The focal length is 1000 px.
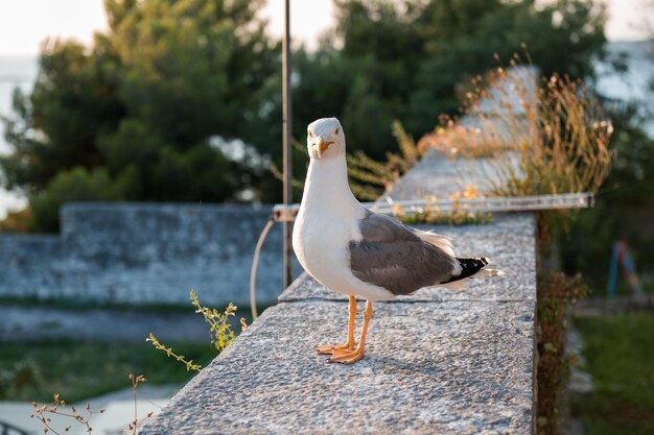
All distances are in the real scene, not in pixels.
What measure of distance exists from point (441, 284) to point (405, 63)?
1368cm

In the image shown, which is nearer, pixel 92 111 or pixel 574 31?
pixel 574 31

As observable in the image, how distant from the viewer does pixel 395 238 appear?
8.75ft

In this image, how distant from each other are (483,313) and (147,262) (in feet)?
33.9

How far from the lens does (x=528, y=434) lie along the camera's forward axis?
204 centimetres

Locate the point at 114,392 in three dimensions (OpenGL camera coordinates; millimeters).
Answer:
(-1843, -1522, -8688)

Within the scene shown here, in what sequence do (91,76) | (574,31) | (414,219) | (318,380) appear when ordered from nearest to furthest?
(318,380) < (414,219) < (574,31) < (91,76)

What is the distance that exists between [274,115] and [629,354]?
769cm

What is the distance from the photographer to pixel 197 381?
7.92 feet

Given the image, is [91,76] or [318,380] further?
[91,76]

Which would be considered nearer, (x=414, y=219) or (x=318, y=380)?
(x=318, y=380)

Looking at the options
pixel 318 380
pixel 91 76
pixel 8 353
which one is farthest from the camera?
pixel 91 76

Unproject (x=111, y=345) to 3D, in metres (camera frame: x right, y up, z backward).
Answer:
(-2.38, -1.41, -11.03)

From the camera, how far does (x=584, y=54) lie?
12.9 meters

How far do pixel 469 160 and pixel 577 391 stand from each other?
8.95ft

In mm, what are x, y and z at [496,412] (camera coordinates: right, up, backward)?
(367, -422, -2166)

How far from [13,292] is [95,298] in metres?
1.13

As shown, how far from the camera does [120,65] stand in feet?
51.4

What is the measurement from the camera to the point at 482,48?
13297mm

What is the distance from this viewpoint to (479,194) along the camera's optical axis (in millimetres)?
4668

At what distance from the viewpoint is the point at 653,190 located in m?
13.4

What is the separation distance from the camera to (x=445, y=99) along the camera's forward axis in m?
13.5

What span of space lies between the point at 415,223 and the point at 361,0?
1313 cm
